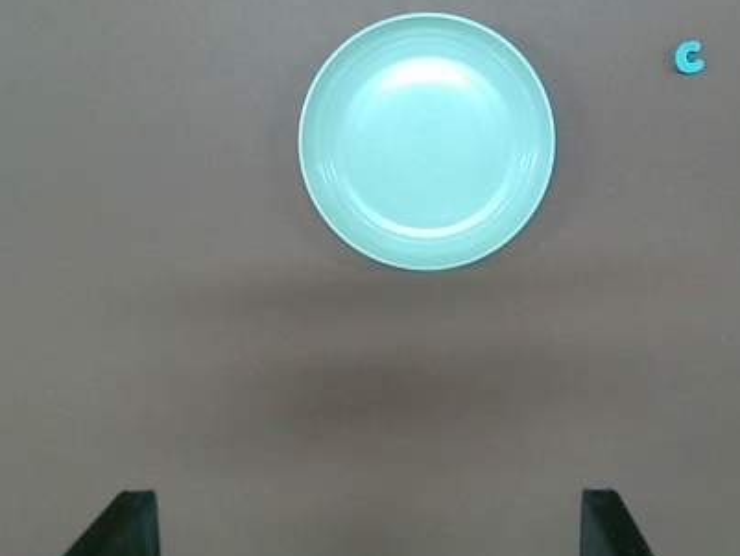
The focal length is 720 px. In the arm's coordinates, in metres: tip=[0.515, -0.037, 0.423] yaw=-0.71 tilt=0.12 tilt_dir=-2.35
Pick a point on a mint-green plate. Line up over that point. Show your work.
Mint-green plate: at (425, 145)
Spot straight below the gripper: (408, 205)
Error right in the picture ≈ 0.015 m
Error up in the picture ≈ 0.047 m
Picture right, in the arm's axes = (cos(yaw), sin(yaw)) = (cos(-0.71), sin(-0.71)) = (0.758, -0.652)
Picture up, in the arm's axes = (-sin(yaw), cos(yaw)) = (0.652, 0.758)
Move = error right * picture right + error up * picture up = 0.015 * (0.758, -0.652) + 0.047 * (0.652, 0.758) = (0.042, 0.026) m
Goal = tip + move = (0.515, -0.037) + (0.042, 0.026) = (0.557, -0.011) m
Length of the move = sqrt(0.042^2 + 0.026^2) = 0.049 m
Lined up before the move (within 0.02 m)? 0.049 >= 0.02, so no
